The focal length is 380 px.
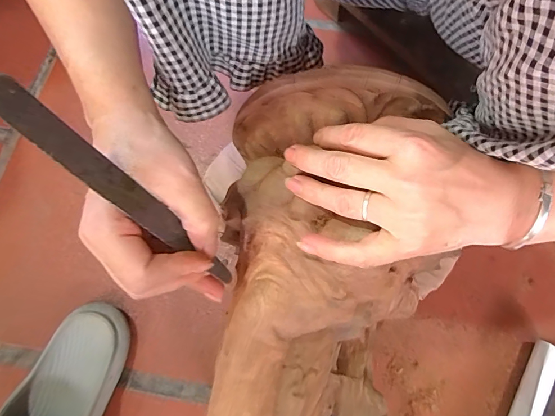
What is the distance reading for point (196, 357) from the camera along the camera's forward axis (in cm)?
46.6

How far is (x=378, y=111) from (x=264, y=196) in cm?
11.3

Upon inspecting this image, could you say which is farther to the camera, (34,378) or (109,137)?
(34,378)

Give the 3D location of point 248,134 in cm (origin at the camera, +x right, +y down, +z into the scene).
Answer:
(-2.5, -6.8, 34.4)

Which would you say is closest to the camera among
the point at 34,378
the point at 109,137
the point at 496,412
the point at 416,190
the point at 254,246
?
the point at 416,190

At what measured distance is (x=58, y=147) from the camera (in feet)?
0.684

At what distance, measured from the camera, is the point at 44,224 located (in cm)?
52.6

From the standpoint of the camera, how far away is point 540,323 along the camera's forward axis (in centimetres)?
42.0

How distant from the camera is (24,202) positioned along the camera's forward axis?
53.7 cm

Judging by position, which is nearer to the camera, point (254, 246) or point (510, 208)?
point (510, 208)

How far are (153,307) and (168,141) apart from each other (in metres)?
0.293

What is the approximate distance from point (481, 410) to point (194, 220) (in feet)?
1.269

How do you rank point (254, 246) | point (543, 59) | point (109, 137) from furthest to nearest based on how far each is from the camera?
point (254, 246) > point (109, 137) > point (543, 59)

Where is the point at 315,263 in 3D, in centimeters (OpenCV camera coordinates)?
(2.7, 3.5, 25.2)

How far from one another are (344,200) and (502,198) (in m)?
0.096

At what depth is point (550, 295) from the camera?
42.5 cm

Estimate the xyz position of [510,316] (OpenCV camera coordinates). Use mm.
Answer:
(272, 126, 425)

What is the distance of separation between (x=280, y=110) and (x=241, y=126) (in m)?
0.051

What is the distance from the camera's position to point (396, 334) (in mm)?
443

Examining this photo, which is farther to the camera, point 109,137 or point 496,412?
point 496,412

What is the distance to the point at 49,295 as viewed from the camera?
0.504 metres

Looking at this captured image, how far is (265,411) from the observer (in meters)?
0.261
